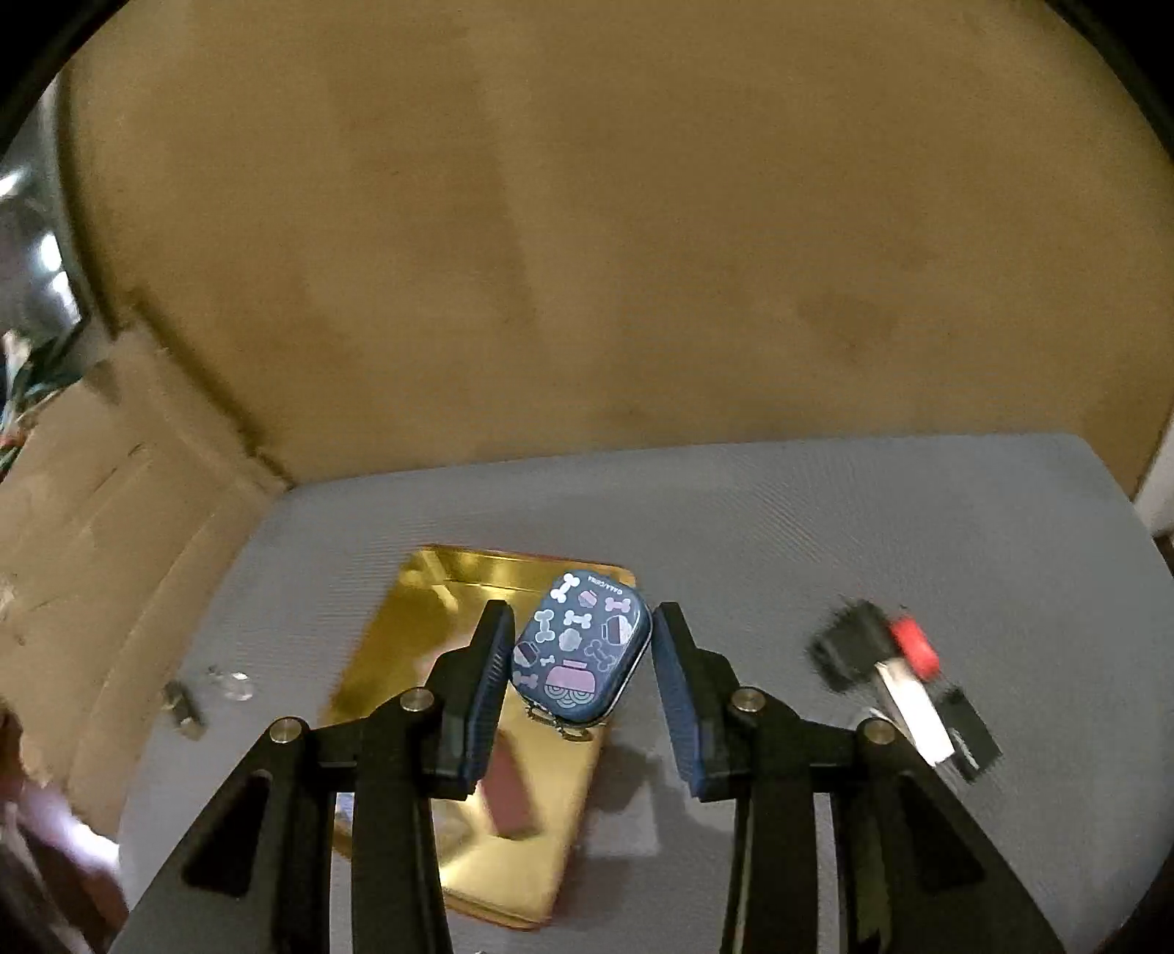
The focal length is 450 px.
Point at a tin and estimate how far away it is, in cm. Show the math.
Pixel: (581, 646)
Opposite edges: (528, 620), (631, 677)
Size in pixels = sqrt((631 - 528)**2 + (677 - 620)**2) = 118 px
Actual size ~ 3.1 cm
Distance = focal length * actual size / size in pixels = 450 * 3.1 / 118 = 11.8 cm
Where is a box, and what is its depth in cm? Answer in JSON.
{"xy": [469, 867], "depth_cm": 20.4}
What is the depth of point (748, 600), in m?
0.326
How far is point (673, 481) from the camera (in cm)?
43.2
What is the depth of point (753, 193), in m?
0.285
